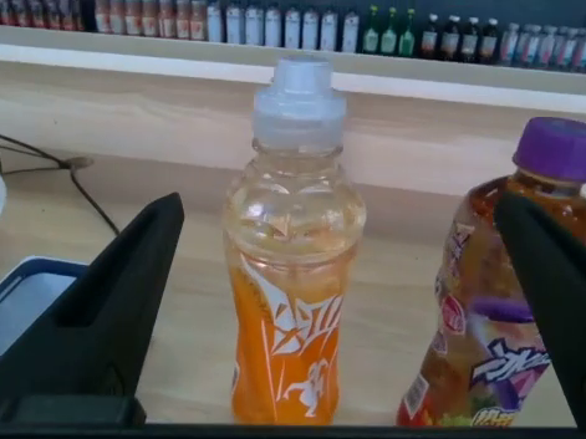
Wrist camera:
point [0, 238] depth: 44 centimetres.
viewer distance to point [455, 297]: 18 centimetres.
point [475, 259] depth value: 17 centimetres.
point [122, 169] observed depth: 56 centimetres.
straight-line distance point [246, 34] to point [122, 169]: 133 centimetres.
point [246, 34] depth: 169 centimetres.
3D distance between point [0, 238] and point [544, 127]: 50 centimetres.
point [396, 374] ↔ point [455, 297] distance: 12 centimetres.
